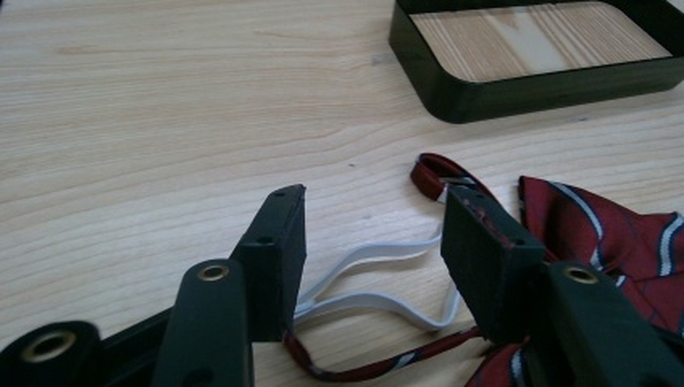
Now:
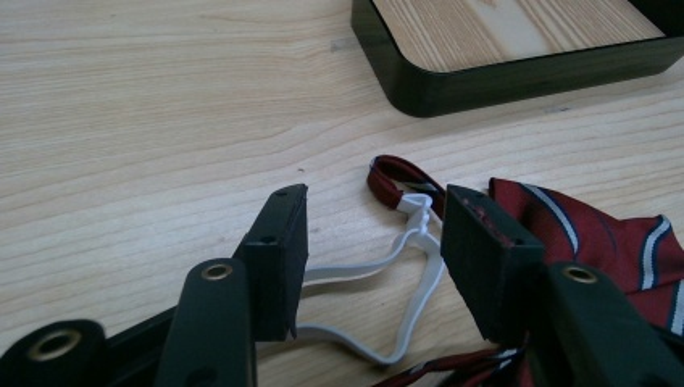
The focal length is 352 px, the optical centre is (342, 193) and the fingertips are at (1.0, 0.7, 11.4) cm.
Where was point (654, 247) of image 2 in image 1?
[670, 240]
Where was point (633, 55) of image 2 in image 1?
[643, 73]
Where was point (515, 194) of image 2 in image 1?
[543, 190]
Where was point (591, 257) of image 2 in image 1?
[613, 245]
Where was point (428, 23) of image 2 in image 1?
[458, 42]
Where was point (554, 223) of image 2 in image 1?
[580, 214]
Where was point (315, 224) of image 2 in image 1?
[366, 212]
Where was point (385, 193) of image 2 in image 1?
[428, 185]
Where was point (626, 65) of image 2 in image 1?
[638, 81]
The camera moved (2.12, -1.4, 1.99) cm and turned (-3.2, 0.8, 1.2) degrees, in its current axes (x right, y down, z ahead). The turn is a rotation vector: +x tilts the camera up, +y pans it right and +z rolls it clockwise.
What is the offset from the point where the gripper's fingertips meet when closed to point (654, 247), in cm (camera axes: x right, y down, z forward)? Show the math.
In image 1: (670, 240)
Lens distortion: small
With the camera's turn undone = (670, 240) rotated by (3.2, -0.8, -1.2) degrees = (660, 213)
Disparity in y = 213 − 247 = -34 px
Pixels from centre = 213 − 193 = 20 px
Depth = (focal length × move down − pixels from centre × move ahead) ÷ disparity = (352 × (-1.4) − 20 × 1.99) ÷ (-34) = (-492.8 − 39.8) ÷ (-34) = -532.6 ÷ (-34) = 15.7 cm
Right of the camera ≈ 14.1 cm
Down from the camera ≈ 2.4 cm
Offset = (right, down, depth) − fingertips = (14.1, 2.4, 15.7) − (1.0, 0.7, 11.4) = (13.1, 1.7, 4.3) cm
Would closing now pinch that exact spot? no
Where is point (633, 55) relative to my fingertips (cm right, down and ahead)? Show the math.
In image 1: (643, 73)
Lens distortion: small
With the camera's turn undone = (643, 73) rotated by (3.2, -0.8, -1.2) degrees = (638, 46)
Disparity in y = 46 − 55 = -9 px, too small to triangulate
Estimated depth ≈ 19.2 cm
Right of the camera ≈ 16.1 cm
Down from the camera ≈ -7.6 cm
Offset = (right, down, depth) − fingertips = (16.1, -7.6, 19.2) − (1.0, 0.7, 11.4) = (15.1, -8.3, 7.8) cm
Would closing now pinch that exact spot? no
